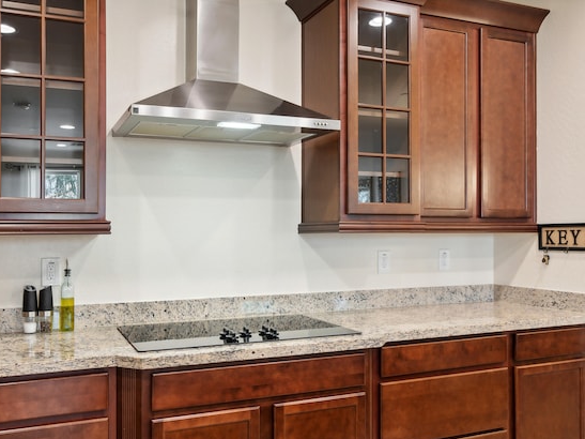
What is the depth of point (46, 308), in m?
2.219
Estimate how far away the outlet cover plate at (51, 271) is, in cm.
233.6
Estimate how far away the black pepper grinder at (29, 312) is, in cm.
219.5
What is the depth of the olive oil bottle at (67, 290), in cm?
226.8
